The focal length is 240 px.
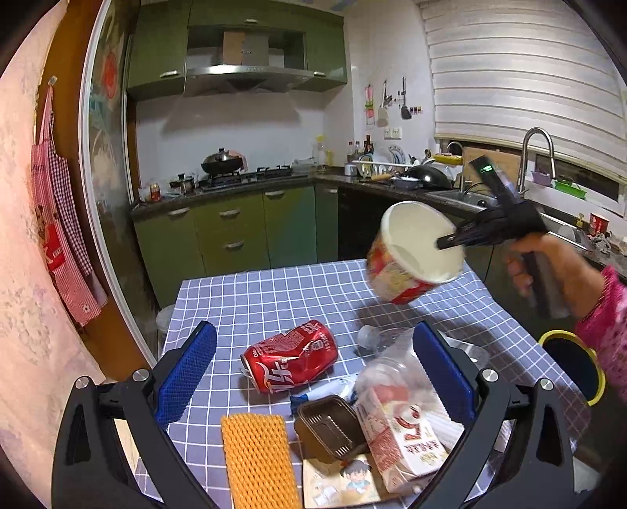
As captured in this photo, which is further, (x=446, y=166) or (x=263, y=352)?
(x=446, y=166)

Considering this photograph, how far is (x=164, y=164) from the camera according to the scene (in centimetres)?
151.7

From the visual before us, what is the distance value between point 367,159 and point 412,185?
1.780 ft

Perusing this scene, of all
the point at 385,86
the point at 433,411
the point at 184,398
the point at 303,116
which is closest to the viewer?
the point at 184,398

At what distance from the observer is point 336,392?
232mm

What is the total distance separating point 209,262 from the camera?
4.877 feet

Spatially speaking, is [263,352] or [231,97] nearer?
[263,352]

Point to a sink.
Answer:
[470, 200]

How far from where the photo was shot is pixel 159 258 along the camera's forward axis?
1301 millimetres

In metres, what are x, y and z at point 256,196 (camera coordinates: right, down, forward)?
(-0.353, -0.399, 1.499)

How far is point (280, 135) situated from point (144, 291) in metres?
1.65

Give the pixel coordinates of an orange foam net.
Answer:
(259, 458)

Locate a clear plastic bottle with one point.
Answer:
(392,352)

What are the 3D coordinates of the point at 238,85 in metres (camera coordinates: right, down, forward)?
(-0.550, -1.314, 1.430)

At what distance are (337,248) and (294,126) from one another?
1.21 meters

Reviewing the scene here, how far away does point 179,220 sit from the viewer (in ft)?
4.25

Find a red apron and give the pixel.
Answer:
(55, 222)

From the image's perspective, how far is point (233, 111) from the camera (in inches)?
64.03

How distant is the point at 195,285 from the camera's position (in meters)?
0.46

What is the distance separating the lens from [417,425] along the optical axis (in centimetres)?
16.8

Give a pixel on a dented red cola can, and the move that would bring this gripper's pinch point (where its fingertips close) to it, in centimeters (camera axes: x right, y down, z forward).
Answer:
(290,356), offset (-2.2, 7.4, 11.9)

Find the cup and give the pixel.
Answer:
(412, 259)

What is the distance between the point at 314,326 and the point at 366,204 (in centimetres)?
110.9
